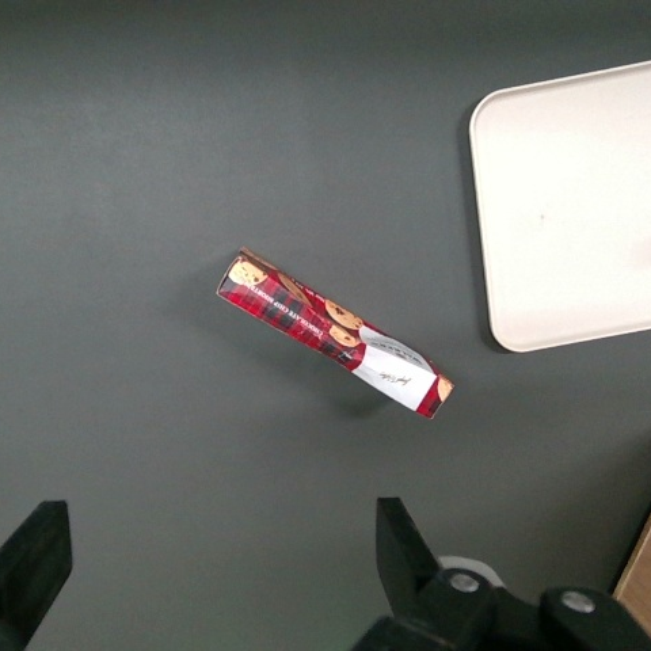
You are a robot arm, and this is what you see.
For the fingertips to meet the red cookie box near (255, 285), what sideways, vertical and forward/back shift is required? (in mm) Roughly is fine.

right: 12 millimeters, then up: 43 millimeters, then forward: 312 millimeters

